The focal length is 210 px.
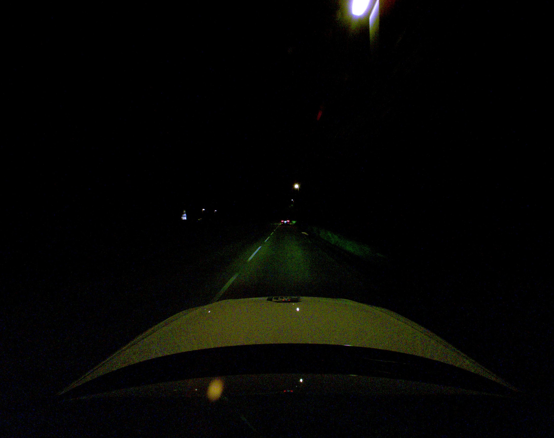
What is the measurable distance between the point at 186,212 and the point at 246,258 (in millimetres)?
8073

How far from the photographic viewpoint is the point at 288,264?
697 cm

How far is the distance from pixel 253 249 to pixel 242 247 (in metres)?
0.83

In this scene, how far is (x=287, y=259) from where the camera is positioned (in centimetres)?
776

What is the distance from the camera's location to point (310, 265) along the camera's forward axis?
680cm

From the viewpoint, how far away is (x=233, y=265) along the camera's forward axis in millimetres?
6991

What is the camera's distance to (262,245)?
485 inches

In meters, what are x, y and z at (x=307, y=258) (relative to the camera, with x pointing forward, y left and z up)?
(8.02, -1.01, -1.54)

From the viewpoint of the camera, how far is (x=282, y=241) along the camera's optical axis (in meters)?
14.1

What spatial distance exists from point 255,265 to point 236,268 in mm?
681

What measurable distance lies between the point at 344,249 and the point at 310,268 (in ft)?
9.34

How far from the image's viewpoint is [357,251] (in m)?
7.13

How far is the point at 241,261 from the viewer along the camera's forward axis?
7.79m

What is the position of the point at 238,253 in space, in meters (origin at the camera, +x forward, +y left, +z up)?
(9.49, 1.96, -1.62)

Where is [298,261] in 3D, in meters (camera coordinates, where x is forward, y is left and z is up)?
(7.40, -0.62, -1.54)

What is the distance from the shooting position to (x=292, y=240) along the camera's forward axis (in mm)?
14730
